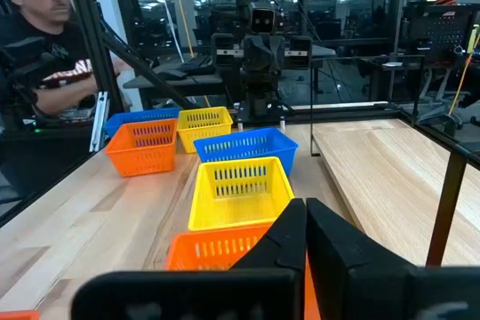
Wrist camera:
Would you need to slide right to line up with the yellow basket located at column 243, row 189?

no

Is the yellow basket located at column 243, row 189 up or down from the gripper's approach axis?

down

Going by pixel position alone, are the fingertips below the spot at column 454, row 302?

no

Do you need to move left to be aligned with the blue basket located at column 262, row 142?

yes

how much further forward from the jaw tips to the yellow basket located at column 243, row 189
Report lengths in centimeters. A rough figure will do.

about 29 cm

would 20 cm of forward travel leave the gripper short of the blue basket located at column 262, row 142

yes

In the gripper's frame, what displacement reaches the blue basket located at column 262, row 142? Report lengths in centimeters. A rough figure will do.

left 4 cm, down 9 cm and forward 40 cm

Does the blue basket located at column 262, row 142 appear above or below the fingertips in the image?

above

